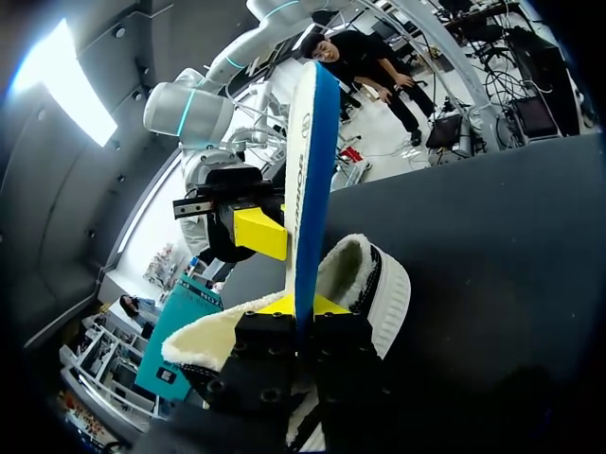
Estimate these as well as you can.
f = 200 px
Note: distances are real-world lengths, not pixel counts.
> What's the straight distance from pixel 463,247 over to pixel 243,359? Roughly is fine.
15 cm
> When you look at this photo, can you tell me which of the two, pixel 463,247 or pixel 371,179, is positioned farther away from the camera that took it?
Pixel 371,179
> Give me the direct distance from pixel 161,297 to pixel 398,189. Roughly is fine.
495 cm
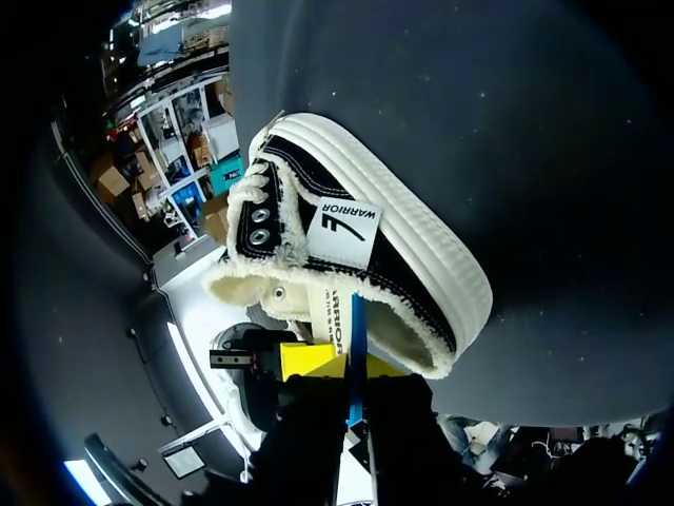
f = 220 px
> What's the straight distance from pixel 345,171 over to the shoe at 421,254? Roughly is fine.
7 cm
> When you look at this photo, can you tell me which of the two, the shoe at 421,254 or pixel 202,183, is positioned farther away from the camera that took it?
Pixel 202,183
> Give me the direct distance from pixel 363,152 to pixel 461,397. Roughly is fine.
24 cm
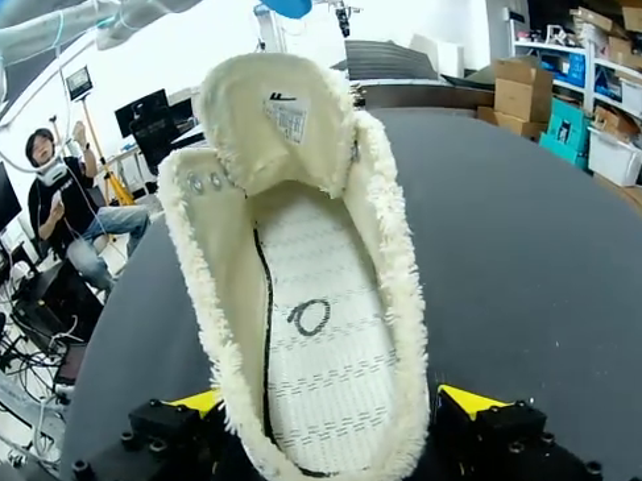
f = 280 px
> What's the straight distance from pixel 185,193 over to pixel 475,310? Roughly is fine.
16 cm
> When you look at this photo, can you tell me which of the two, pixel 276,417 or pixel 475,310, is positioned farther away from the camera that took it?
Pixel 475,310
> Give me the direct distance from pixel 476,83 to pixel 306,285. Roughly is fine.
239 cm
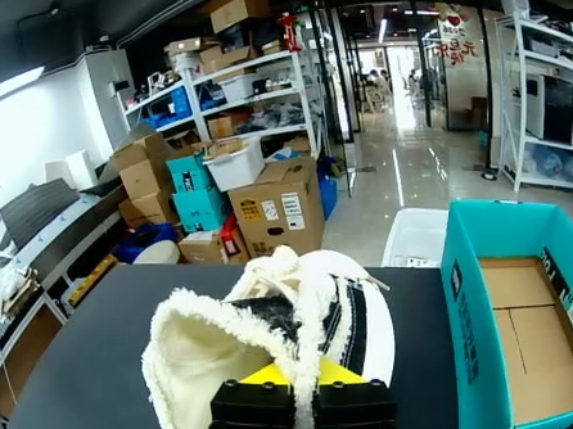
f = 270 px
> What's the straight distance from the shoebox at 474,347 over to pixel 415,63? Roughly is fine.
633 cm
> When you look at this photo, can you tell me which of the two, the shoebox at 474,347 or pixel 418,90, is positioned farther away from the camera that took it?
Pixel 418,90
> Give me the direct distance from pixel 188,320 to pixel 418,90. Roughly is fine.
633 cm
